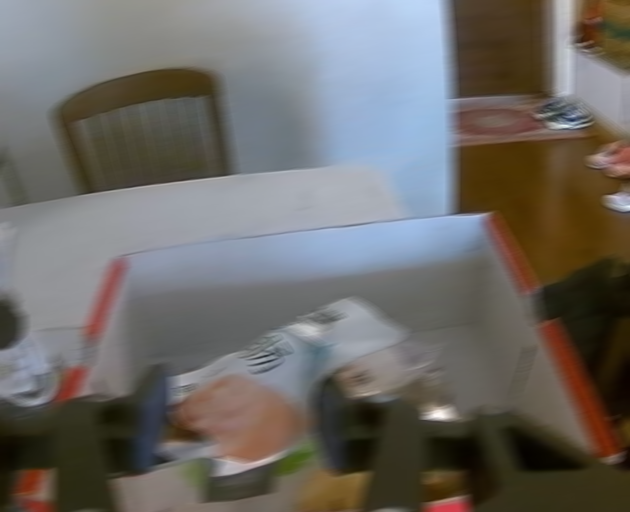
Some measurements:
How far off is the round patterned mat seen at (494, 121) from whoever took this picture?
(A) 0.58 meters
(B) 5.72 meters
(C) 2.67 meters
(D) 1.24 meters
C

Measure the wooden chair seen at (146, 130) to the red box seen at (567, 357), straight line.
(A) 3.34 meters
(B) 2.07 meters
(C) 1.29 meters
C

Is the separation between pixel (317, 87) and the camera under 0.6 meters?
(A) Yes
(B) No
B

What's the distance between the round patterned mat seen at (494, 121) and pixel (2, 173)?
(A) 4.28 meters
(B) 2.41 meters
B

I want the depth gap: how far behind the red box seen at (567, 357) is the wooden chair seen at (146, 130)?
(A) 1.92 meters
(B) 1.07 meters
B

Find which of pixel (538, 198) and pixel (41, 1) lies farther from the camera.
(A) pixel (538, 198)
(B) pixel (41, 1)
A

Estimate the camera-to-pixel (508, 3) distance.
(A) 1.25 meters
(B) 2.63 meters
B

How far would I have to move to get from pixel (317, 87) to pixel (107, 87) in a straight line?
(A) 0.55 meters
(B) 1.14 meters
A

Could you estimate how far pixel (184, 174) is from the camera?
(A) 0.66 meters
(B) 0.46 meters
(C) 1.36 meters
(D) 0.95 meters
C

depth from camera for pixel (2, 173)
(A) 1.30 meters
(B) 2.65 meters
A

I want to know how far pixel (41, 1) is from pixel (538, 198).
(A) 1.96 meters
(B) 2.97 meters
A

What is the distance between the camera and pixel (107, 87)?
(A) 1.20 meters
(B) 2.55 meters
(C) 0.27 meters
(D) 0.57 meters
A

